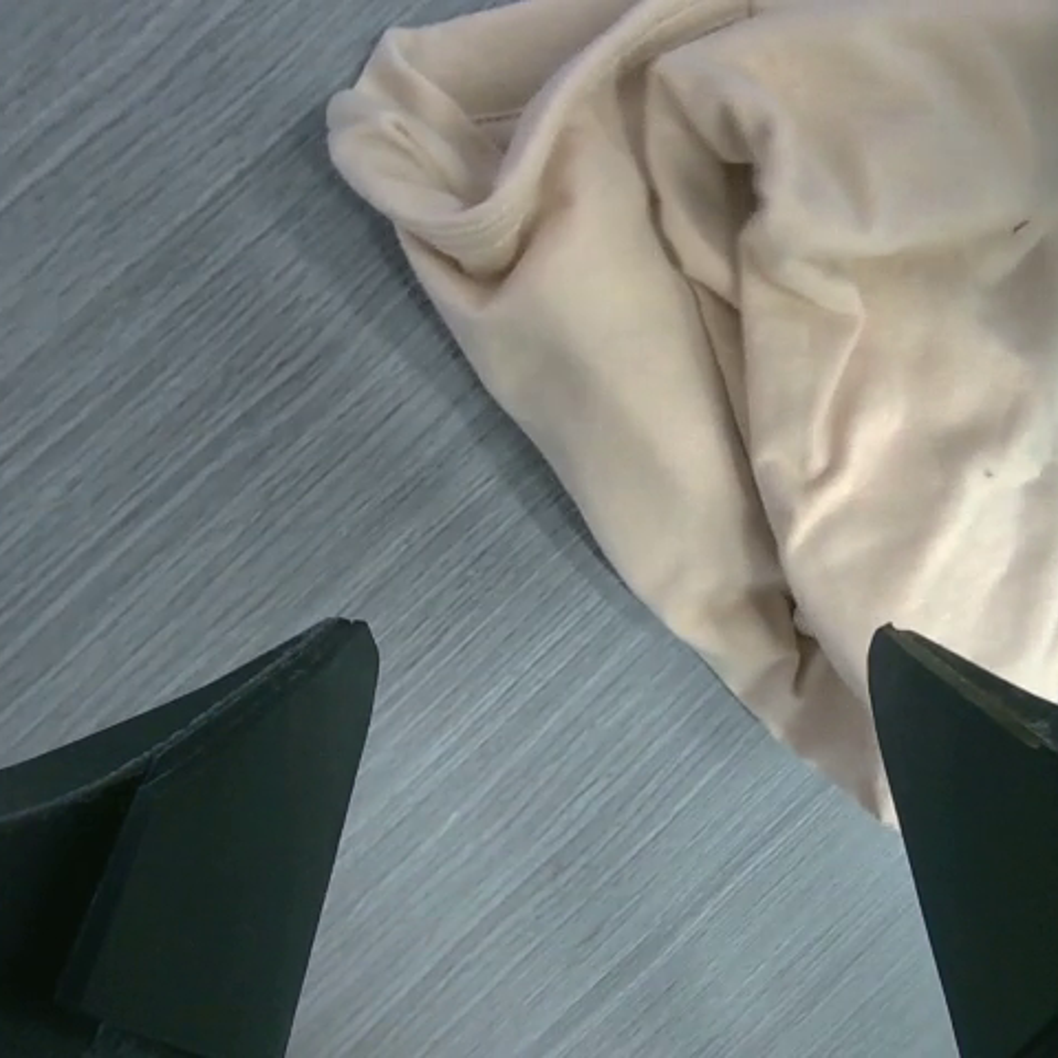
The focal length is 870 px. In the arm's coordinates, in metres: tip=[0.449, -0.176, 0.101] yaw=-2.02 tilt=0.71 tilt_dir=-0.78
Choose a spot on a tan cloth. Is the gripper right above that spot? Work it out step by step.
Tan cloth: at (781, 263)
Where the gripper would land: (534, 536)
Gap right in the image ≈ 0.041 m
Gap up in the image ≈ 0.065 m
Image right, in the arm's axes = (cos(yaw), sin(yaw)) = (cos(-2.02), sin(-2.02)) = (-0.434, -0.901)
Image up, in the arm's axes = (-sin(yaw), cos(yaw)) = (0.901, -0.434)
Move = gap right × image right + gap up × image up = 0.041 × (-0.434, -0.901) + 0.065 × (0.901, -0.434) = (0.041, -0.065) m
New position = tip + move = (0.449, -0.176) + (0.041, -0.065) = (0.490, -0.241) m
Distance to move = √(0.041² + (-0.065)²) = 0.077 m
Lined up (within 0.02 m)? 0.077 ≥ 0.02, so no
